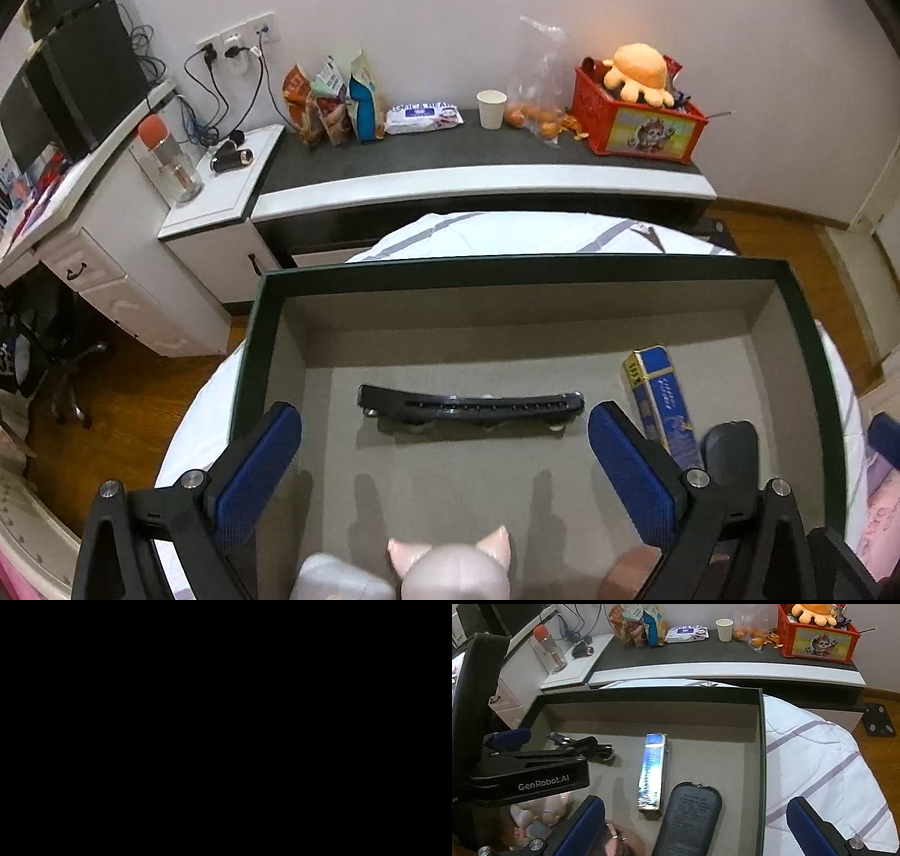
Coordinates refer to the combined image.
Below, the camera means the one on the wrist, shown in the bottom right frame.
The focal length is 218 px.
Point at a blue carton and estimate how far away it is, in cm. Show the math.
Position in the image: (652, 774)
Endpoints: (640, 772), (664, 774)
Span in pixels = √((664 − 640)² + (774 − 772)²) = 24 px
Real span ≈ 2.1 cm
Depth = focal length × real span / span in pixels = 218 × 2.1 / 24 = 19.1 cm
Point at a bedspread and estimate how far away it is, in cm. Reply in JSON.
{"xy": [822, 770], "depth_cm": 17.6}
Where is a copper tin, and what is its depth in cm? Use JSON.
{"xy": [608, 855], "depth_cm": 11.3}
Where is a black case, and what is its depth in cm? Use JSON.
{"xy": [686, 845], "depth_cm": 14.7}
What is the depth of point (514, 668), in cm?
65.7
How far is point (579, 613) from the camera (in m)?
0.86
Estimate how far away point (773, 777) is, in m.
0.18
